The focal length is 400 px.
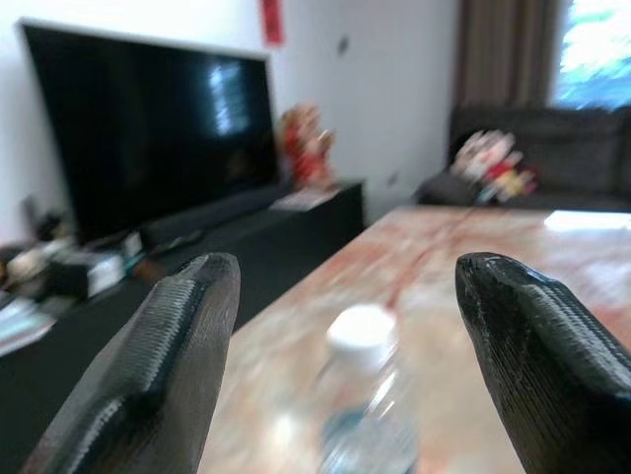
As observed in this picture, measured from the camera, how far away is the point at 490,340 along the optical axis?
0.084m

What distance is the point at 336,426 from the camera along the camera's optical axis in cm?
21.0

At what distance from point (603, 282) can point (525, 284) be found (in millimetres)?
511

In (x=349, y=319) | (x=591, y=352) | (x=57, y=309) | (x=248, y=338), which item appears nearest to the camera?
(x=591, y=352)

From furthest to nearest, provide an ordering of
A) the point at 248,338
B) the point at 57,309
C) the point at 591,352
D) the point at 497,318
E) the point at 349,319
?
1. the point at 57,309
2. the point at 248,338
3. the point at 349,319
4. the point at 497,318
5. the point at 591,352

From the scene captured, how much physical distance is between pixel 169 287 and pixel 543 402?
0.067 m

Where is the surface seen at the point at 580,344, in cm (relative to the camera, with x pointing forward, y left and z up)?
(6.1, -4.0, -1.6)

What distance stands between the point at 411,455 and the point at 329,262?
0.420 metres

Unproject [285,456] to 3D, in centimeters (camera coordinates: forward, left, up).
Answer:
(28.2, 2.3, -15.5)

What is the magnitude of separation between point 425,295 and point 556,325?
44.1 cm

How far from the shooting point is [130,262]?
1013 mm

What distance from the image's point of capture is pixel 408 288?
0.513 m

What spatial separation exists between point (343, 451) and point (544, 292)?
0.176 meters

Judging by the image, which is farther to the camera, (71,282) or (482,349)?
(71,282)

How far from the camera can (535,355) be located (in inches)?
2.60

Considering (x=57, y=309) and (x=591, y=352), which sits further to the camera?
(x=57, y=309)

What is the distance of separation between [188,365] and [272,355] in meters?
0.355

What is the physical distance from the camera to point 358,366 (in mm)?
198

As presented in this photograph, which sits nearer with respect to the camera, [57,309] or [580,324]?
[580,324]

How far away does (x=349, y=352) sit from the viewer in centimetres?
19.7

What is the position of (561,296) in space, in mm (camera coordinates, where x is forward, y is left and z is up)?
(70, -43, -11)

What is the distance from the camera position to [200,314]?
0.225ft

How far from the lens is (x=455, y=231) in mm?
723
